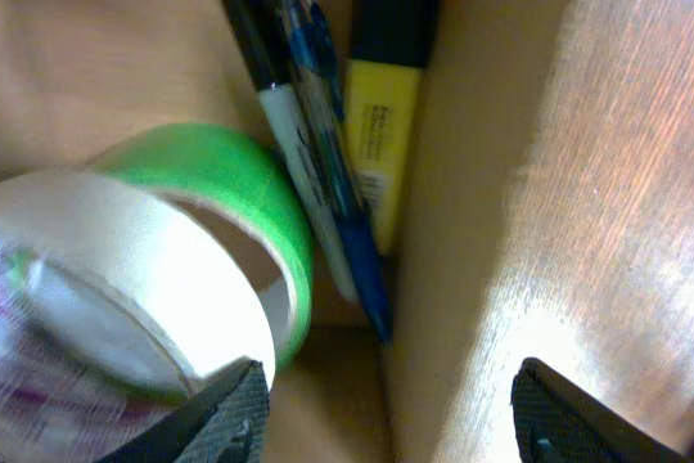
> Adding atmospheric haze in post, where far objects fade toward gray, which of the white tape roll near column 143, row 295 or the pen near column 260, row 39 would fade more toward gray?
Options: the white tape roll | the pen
the pen
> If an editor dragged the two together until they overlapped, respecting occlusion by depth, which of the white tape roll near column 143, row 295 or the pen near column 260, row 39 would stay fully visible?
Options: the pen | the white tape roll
the white tape roll
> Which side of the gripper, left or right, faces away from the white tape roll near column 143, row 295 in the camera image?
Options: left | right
right
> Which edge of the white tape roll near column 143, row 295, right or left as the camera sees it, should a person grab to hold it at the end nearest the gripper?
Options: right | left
right
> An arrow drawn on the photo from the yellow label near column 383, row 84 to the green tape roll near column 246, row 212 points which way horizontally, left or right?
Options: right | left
left
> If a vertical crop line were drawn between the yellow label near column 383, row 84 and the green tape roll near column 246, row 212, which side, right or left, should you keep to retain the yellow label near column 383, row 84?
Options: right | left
right
